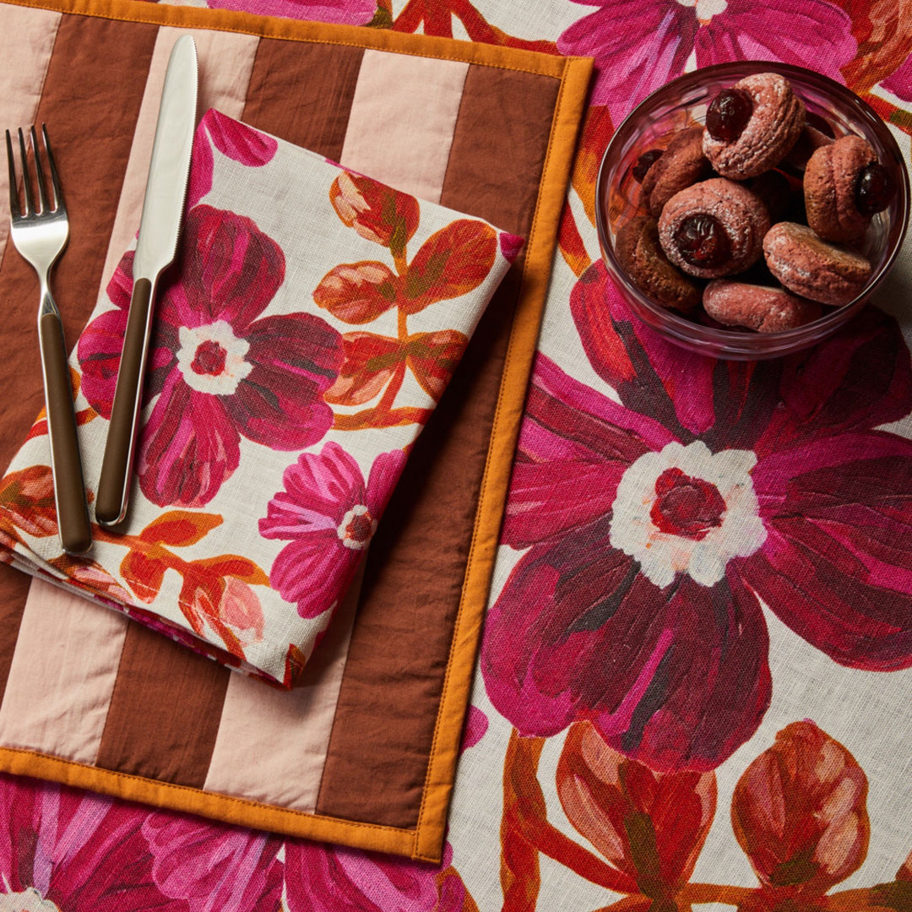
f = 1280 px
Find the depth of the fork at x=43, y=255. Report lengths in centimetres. 63.4 centimetres
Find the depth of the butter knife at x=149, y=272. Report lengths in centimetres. 61.2 centimetres
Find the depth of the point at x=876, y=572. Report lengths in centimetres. 60.8 centimetres
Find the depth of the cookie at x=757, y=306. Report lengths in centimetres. 53.0 centimetres
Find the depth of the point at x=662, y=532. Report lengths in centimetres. 61.7 centimetres
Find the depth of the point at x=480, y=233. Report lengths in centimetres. 60.5 centimetres
